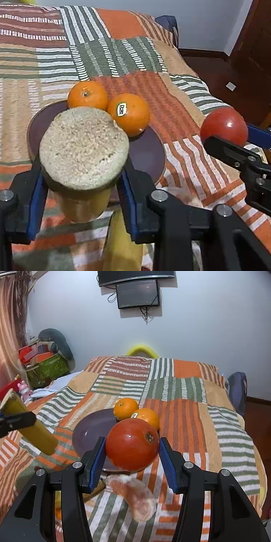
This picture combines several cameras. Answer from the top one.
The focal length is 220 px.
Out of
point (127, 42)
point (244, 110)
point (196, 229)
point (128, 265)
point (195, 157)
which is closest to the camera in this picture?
point (196, 229)

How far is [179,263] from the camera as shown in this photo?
0.189ft

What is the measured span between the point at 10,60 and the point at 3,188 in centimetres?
27.6

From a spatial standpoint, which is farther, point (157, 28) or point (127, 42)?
point (157, 28)

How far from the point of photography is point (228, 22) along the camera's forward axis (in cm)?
184.5

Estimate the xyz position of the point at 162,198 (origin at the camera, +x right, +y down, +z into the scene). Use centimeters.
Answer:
(1.1, 2.5, 8.4)

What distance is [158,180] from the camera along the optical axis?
28.4 cm

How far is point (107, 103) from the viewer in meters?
0.32

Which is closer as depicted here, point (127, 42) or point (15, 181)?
point (15, 181)

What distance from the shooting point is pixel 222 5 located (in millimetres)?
1645

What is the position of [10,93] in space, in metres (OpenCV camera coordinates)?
(-0.212, -0.069, 0.329)

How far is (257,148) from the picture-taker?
44.1cm

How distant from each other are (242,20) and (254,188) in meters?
2.27

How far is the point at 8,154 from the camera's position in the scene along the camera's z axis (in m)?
0.25

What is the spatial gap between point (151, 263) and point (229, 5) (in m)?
2.15

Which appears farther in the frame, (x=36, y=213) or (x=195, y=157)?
(x=195, y=157)

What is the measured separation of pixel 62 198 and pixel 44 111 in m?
0.23

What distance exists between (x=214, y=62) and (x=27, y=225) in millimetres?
2285

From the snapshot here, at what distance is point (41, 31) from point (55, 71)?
0.15 m

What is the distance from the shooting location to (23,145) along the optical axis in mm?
265

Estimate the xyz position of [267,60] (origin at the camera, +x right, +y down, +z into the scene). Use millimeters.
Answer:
(1277, -610, 1711)

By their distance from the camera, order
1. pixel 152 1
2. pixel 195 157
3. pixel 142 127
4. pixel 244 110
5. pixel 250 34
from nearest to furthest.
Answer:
1. pixel 142 127
2. pixel 195 157
3. pixel 152 1
4. pixel 244 110
5. pixel 250 34

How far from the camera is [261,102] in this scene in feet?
6.05
